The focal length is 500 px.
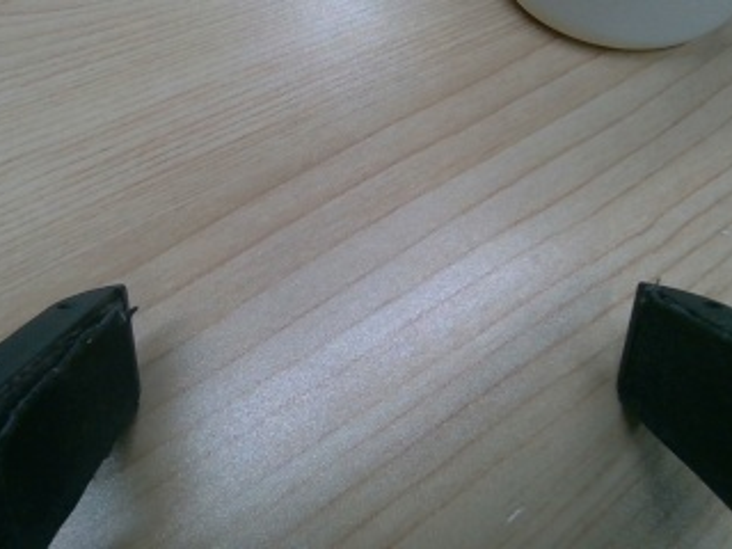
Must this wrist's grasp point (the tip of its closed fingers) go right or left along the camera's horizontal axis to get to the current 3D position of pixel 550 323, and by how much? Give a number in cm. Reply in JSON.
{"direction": "right", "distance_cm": 4.3}

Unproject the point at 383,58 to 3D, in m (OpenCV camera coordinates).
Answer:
(0.005, -0.065, 0.150)

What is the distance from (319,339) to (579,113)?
103 millimetres

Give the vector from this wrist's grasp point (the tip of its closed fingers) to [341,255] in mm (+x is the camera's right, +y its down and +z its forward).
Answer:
(-6, -12, 8)

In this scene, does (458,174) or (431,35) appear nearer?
(458,174)

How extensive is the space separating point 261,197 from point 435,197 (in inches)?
1.78

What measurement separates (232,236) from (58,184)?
4.7cm

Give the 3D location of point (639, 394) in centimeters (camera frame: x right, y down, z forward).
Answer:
(5.1, 2.3, 9.7)

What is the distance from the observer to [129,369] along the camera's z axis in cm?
8.2

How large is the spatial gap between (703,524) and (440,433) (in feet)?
0.184

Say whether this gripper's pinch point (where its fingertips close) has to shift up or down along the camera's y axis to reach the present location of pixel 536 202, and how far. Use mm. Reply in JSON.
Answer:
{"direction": "up", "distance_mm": 27}

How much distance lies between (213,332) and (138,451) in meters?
0.029

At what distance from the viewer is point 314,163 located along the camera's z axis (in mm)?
132

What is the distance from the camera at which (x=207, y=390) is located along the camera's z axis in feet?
0.344

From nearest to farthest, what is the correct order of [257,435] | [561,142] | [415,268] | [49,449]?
1. [49,449]
2. [257,435]
3. [415,268]
4. [561,142]

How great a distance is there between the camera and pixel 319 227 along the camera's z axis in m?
0.124

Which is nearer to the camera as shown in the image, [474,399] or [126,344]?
[126,344]

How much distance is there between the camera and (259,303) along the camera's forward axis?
0.114m

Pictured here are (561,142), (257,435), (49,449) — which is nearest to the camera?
(49,449)

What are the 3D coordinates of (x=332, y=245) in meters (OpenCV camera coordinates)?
(-0.008, -0.007, 0.122)

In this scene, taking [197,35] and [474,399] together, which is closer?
[474,399]

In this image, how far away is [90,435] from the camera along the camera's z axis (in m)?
0.071

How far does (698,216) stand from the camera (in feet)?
0.458

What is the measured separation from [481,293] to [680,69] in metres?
0.105

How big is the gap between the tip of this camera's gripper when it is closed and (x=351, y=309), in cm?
0.4

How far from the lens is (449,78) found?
0.492ft

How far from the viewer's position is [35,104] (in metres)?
0.129
